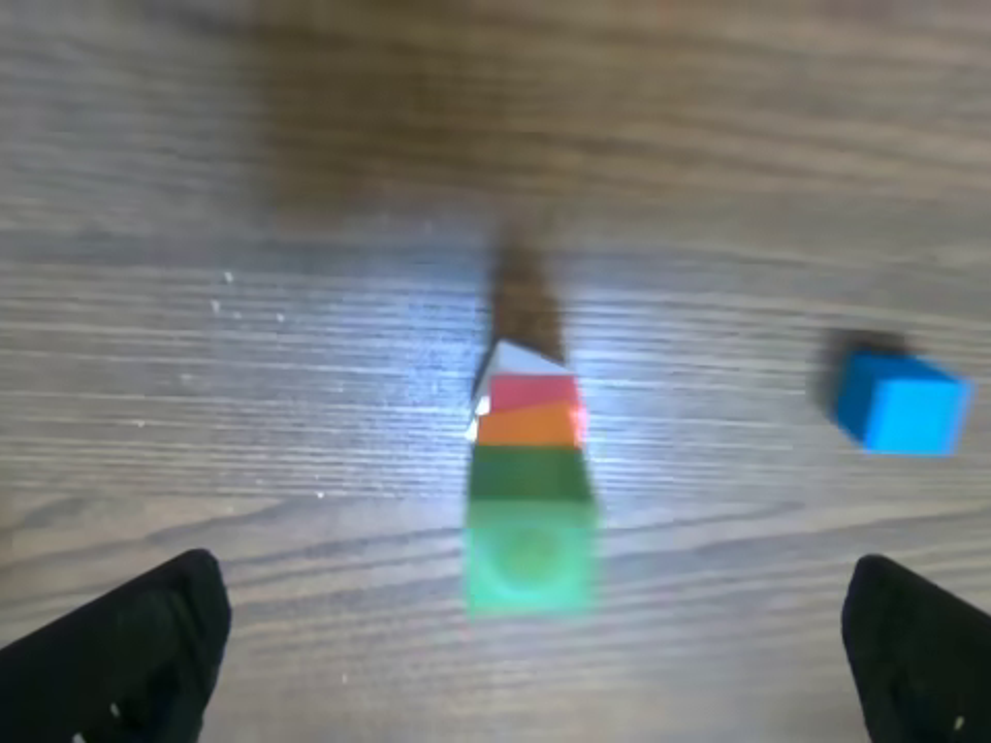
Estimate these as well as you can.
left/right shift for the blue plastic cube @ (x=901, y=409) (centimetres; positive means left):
-11
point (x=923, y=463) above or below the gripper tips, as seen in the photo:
above
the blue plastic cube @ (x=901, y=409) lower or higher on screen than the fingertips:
higher
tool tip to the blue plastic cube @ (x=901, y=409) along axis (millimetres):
111
